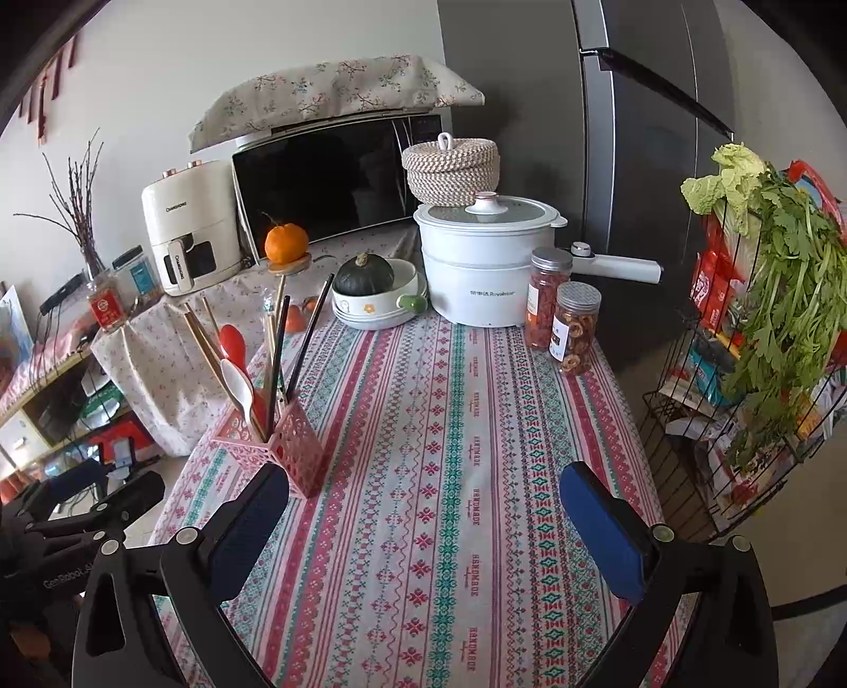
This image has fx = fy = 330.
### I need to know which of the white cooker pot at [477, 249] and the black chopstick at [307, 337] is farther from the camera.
white cooker pot

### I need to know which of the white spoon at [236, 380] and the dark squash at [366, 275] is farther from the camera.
dark squash

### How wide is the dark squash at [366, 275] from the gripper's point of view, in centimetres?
9.5

